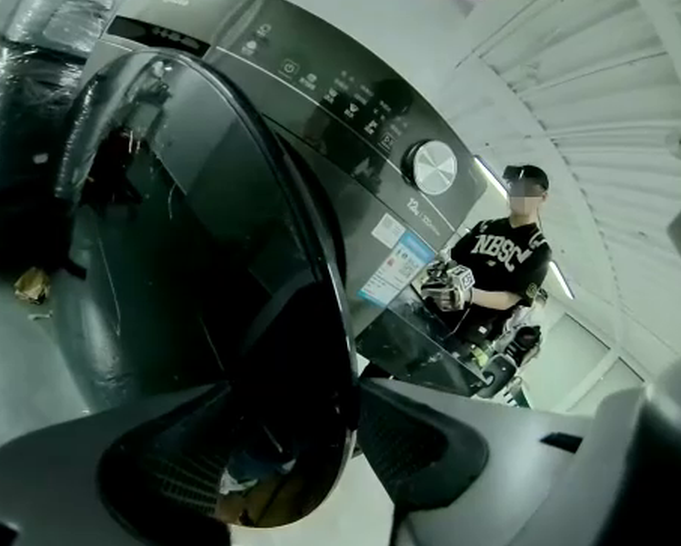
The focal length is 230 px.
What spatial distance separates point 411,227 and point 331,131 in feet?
0.51

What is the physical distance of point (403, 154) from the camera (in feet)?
0.83

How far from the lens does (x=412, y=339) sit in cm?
56.2

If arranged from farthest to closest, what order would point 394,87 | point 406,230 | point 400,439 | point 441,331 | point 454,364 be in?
point 441,331 > point 454,364 > point 406,230 > point 394,87 > point 400,439

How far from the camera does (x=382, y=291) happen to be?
0.34 metres

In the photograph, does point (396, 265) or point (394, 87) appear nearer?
point (394, 87)

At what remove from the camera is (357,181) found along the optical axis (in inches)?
10.12

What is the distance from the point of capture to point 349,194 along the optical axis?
26.2 cm

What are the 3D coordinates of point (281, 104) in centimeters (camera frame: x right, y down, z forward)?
(-5.5, -18.1, 20.4)

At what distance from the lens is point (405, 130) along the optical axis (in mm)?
242

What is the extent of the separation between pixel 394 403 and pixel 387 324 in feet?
1.59

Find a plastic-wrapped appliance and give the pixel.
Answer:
(21, 72)

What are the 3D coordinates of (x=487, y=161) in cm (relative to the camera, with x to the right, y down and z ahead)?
(230.8, -166.0, 311.2)

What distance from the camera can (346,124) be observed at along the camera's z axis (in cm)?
22.7

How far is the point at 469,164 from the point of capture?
28.1 centimetres

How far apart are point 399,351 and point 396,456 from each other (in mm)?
536

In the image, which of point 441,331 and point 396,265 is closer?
point 396,265

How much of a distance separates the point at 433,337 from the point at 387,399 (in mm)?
580
